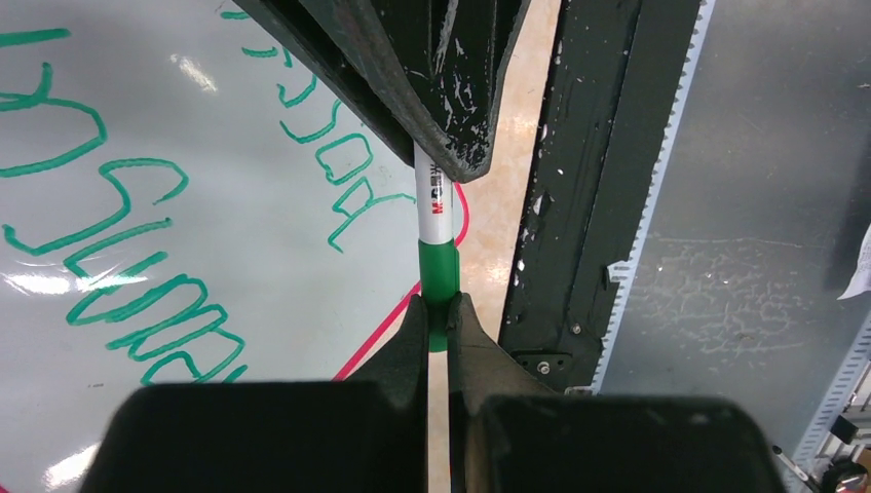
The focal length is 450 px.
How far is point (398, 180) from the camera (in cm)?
30.7
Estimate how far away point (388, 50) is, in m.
0.082
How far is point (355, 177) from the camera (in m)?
0.280
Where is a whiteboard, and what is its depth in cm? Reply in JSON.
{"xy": [210, 220], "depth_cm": 21.0}
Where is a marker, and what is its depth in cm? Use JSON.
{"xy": [437, 249], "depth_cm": 13.3}
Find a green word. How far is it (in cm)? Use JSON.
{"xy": [16, 102], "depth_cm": 16.0}
